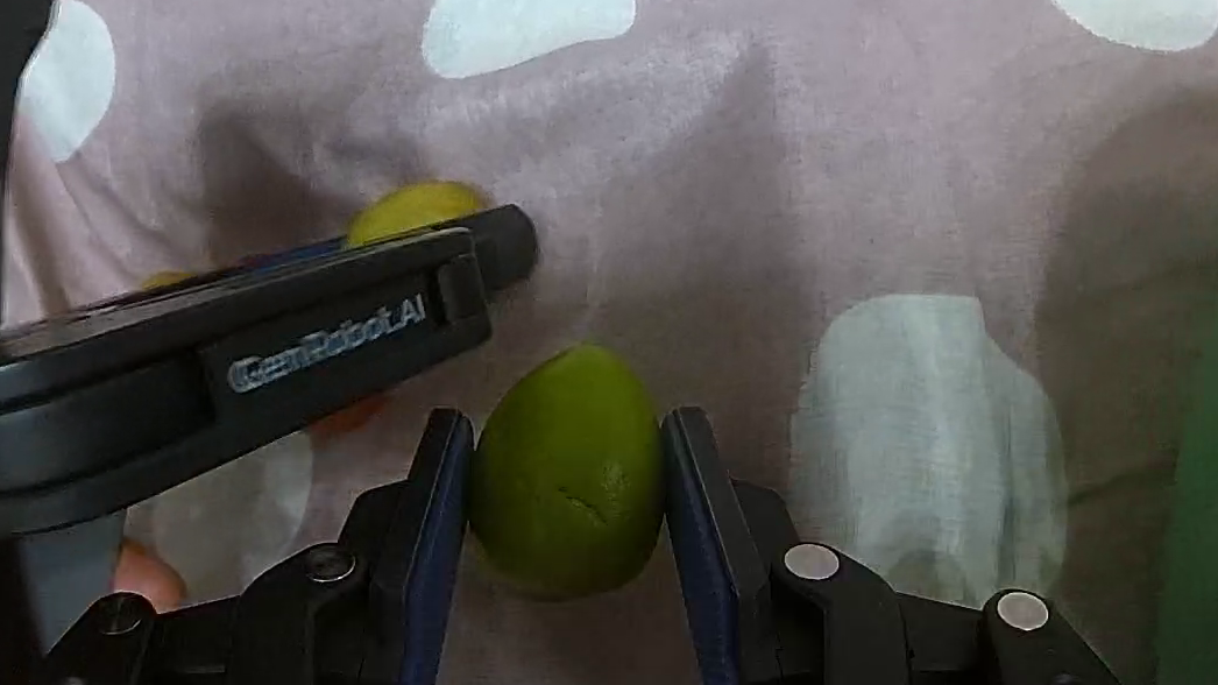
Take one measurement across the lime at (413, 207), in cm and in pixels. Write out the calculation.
Actual span ≈ 3.3 cm
Endpoints: (350, 225), (474, 191)
Apparent span = sqrt((474 - 350)^2 + (225 - 191)^2) = 129 px
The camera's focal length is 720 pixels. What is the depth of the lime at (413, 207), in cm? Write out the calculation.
Depth = focal length * actual span / apparent span = 720 * 3.3 / 129 = 18.4 cm
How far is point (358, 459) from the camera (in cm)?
17.7
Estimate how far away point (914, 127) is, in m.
0.150
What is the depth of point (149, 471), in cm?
7.1
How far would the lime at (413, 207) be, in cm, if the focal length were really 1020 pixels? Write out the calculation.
Depth = focal length * actual span / apparent span = 1020 * 3.3 / 129 = 26.1 cm
